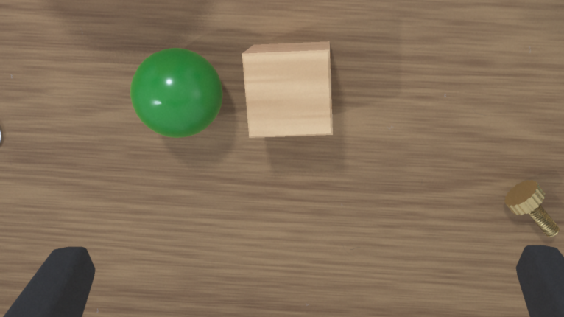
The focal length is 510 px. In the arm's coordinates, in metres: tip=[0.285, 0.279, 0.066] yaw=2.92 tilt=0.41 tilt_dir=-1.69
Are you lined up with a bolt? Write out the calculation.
Bolt: pixel (529, 203)
Spot straight below the gripper: (317, 126)
Offset right in the picture ≈ 0.108 m
Offset up in the picture ≈ -0.045 m
Picture right, in the arm's axes = (cos(yaw), sin(yaw)) = (cos(2.92), sin(2.92)) = (-0.976, 0.220)
Picture up, in the arm's axes = (-sin(yaw), cos(yaw)) = (-0.220, -0.976)
Move = offset right × picture right + offset up × picture up = 0.108 × (-0.976, 0.220) + (-0.045) × (-0.220, -0.976) = (-0.096, 0.068) m
Target = tip + move = (0.285, 0.279) + (-0.096, 0.068) = (0.189, 0.347) m
Distance to move = √((-0.096)² + 0.068²) = 0.118 m
Lined up (within 0.02 m)? 0.118 ≥ 0.02, so no
